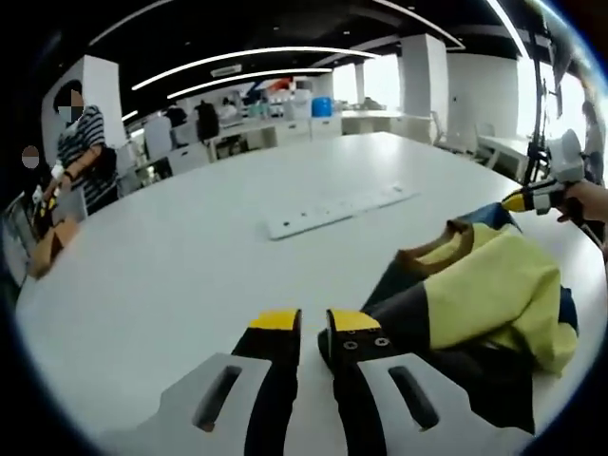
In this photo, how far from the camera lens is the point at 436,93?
8.699ft

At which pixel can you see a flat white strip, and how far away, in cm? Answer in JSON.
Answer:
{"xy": [341, 205], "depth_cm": 33.7}

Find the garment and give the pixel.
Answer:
[474, 295]

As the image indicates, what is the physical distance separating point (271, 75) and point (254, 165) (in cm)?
585.9

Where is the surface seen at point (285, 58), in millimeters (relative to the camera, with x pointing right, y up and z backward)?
(-745, 4619, -4174)

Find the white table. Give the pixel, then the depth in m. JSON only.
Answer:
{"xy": [171, 266], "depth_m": 0.239}

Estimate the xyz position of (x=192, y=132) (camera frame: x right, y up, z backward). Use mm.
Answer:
(-1234, 943, -1652)

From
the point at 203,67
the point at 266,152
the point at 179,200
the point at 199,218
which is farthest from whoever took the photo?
the point at 203,67

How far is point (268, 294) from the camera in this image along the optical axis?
0.200 metres

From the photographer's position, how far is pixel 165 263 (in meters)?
0.244

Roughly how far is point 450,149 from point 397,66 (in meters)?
2.784

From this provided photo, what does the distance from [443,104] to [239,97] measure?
5119 millimetres

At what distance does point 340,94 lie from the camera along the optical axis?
507.1 centimetres

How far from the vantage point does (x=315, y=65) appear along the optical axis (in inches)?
187.69

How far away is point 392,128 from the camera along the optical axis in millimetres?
2515

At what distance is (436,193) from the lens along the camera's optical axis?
1.151ft

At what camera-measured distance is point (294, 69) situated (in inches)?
185.01

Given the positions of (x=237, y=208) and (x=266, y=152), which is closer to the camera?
(x=237, y=208)

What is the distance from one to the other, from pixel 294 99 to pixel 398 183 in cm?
202.9

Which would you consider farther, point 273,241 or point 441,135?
point 441,135
